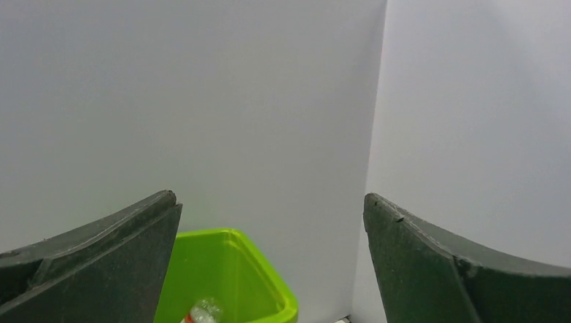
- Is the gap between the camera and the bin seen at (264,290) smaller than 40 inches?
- Yes.
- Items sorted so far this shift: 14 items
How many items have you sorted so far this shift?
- I have sorted 14 items so far this shift.
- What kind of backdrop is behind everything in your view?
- Plain, pale grey-white walls
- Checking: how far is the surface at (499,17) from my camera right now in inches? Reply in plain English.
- It's about 25 inches away.
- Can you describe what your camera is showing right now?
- I see my two dark gripper fingers reaching in from the left and right edges, with plain pale walls meeting at a corner behind them. Between the fingers is part of a bright green container with something clear and shiny inside. A small bit of another object just shows at the bottom edge.
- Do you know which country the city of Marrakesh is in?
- Marrakesh is in Morocco.
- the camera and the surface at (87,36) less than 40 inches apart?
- Yes.
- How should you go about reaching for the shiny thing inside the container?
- I should come in from above with my fingers open, keep clear of the rim, and close gently.
